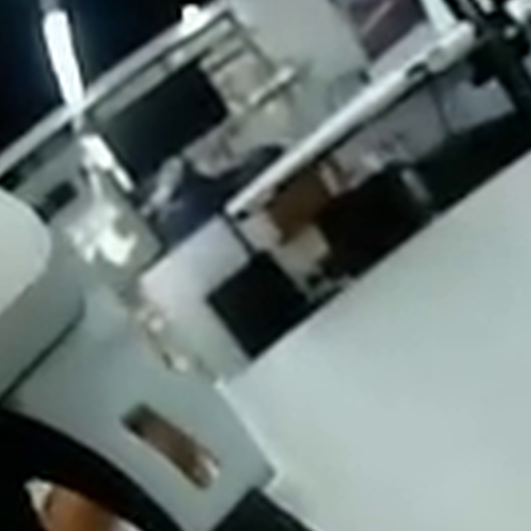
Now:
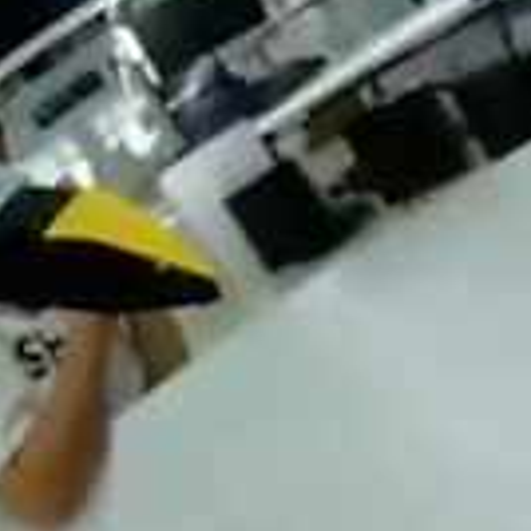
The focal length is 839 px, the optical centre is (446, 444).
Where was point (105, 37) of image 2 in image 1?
[73, 147]
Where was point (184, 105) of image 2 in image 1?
[157, 208]
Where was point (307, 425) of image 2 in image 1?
[292, 434]
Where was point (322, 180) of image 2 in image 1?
[298, 270]
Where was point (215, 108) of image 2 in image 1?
[188, 208]
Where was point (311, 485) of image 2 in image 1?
[297, 472]
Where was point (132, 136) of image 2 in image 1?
[108, 244]
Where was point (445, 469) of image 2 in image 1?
[400, 437]
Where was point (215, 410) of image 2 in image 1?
hidden
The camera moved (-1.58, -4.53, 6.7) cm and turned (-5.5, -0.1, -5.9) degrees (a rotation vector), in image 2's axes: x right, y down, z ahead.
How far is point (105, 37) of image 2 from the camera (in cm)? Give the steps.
Match in image 1: (73, 147)
Lens distortion: too large to triangulate
Depth by eye ≈ 388.9 cm
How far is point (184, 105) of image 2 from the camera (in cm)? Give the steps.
Match in image 1: (157, 208)
Lens distortion: too large to triangulate
Depth by eye ≈ 319.5 cm
